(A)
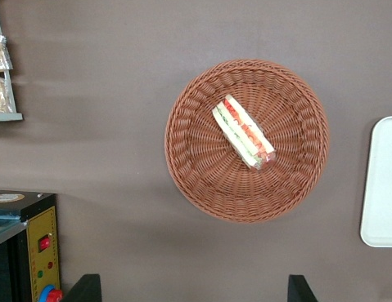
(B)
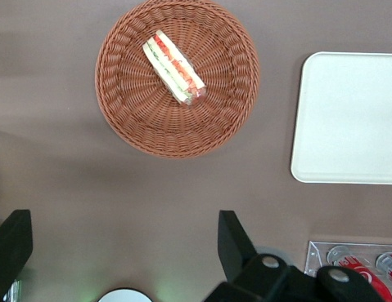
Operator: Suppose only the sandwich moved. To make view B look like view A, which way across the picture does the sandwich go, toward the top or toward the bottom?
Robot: toward the bottom
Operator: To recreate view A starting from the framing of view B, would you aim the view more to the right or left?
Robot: left
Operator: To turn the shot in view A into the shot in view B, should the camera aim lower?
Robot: yes
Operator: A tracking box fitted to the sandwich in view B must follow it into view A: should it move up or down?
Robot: down
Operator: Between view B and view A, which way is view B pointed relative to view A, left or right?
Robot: right
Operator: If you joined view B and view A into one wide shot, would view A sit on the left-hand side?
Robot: yes
